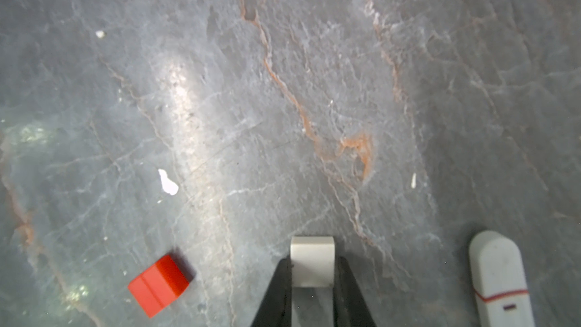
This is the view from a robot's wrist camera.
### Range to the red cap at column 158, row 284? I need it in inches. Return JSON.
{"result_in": 3.6}

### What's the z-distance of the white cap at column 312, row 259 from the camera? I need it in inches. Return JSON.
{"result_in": 3.6}

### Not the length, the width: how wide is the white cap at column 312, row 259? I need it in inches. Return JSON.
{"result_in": 0.7}

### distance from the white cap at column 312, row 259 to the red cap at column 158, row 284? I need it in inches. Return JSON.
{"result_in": 2.5}

